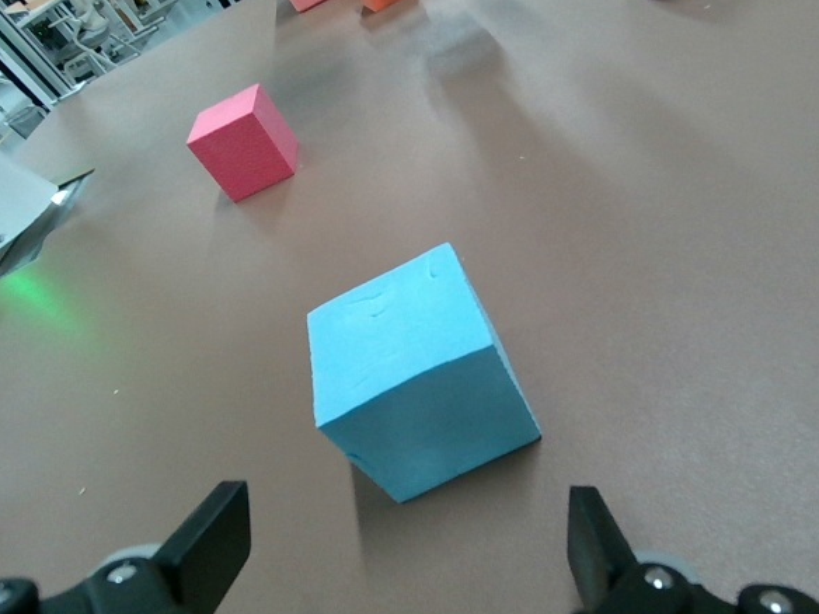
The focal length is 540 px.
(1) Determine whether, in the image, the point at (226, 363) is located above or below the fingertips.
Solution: In the image, the point at (226, 363) is above the fingertips.
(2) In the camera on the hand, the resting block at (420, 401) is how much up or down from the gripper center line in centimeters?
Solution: Shift 2.4 centimeters up to line up.
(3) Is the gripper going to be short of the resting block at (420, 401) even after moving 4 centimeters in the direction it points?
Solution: no
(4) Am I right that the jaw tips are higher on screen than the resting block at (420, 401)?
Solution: No.
